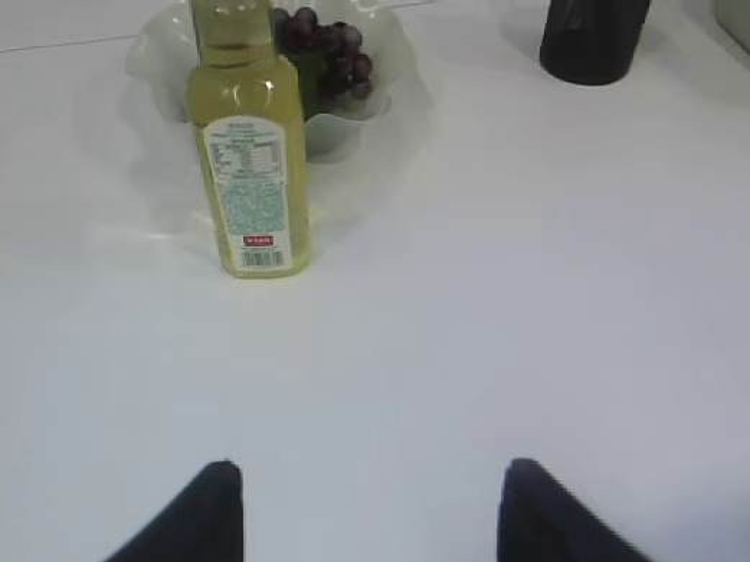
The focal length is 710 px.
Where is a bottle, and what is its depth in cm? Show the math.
Pixel: (249, 159)
Edges: (196, 145), (304, 128)
Size in the image = √((304 - 196)² + (145 - 128)²) = 109 px
True size ≈ 6.0 cm
Distance from the camera = focal length × true size / size in the image = 710 × 6.0 / 109 = 39.1 cm
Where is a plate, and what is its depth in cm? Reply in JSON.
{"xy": [383, 104], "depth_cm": 53.6}
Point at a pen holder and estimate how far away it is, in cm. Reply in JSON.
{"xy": [595, 36], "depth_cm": 58.0}
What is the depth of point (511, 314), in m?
0.451
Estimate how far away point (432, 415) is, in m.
0.404
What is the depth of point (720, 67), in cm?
62.7
